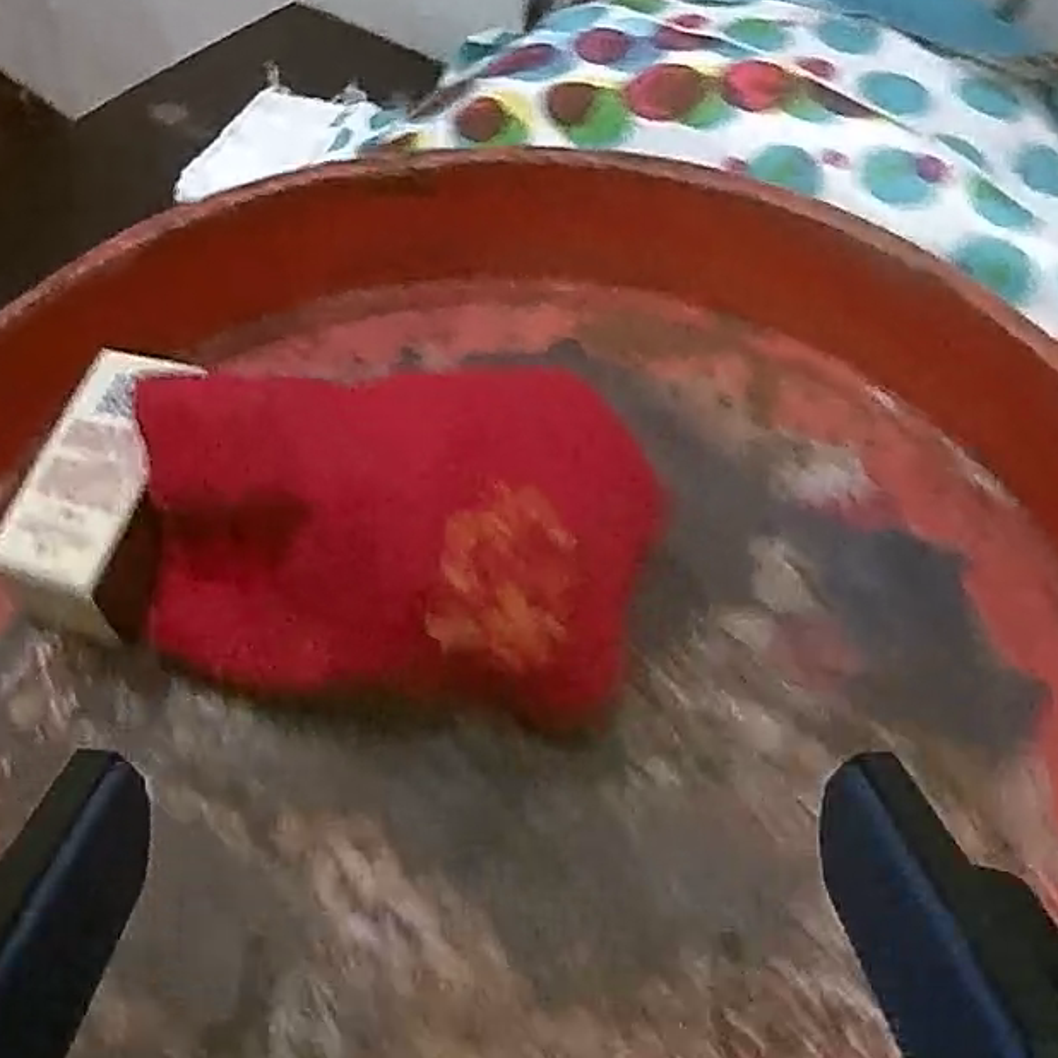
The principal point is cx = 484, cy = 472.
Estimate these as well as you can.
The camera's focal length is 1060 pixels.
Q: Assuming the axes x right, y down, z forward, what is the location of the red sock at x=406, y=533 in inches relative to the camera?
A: (-0.5, 0.3, 7.3)
